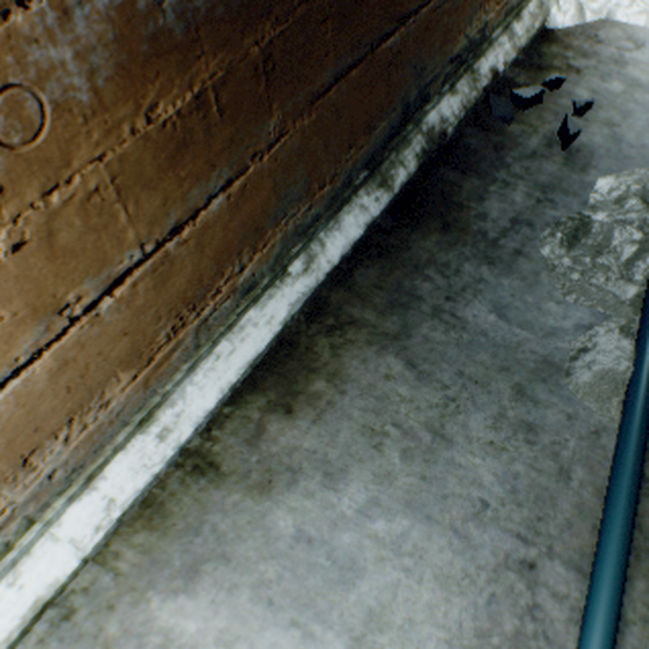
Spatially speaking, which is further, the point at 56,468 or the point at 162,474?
the point at 162,474

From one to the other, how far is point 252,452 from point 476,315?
0.91 metres

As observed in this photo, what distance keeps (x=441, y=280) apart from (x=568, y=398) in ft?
2.18

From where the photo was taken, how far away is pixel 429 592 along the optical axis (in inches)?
69.6

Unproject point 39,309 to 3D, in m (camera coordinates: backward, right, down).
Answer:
(-1.56, -0.59, -0.03)

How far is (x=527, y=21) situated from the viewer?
131 inches

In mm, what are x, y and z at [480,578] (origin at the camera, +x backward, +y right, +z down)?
(-1772, 445, 717)

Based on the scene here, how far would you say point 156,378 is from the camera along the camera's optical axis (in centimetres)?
202

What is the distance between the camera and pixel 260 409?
218 cm

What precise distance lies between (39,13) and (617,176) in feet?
7.48

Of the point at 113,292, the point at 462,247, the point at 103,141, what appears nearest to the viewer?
the point at 103,141

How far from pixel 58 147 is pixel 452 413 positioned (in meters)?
1.31

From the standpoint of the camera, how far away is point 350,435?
209 cm

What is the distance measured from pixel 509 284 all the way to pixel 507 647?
1.28m

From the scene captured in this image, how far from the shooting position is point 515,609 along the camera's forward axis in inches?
67.4

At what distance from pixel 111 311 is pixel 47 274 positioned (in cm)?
23

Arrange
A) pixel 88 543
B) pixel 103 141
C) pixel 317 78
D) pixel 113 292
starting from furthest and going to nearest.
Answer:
pixel 317 78, pixel 88 543, pixel 113 292, pixel 103 141

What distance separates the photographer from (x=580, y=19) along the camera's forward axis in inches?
137

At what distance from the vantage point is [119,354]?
184 cm

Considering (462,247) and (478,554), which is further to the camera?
(462,247)

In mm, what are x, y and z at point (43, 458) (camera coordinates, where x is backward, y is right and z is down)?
(-1768, -668, 333)

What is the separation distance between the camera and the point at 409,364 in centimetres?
223

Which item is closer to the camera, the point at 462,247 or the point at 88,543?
the point at 88,543
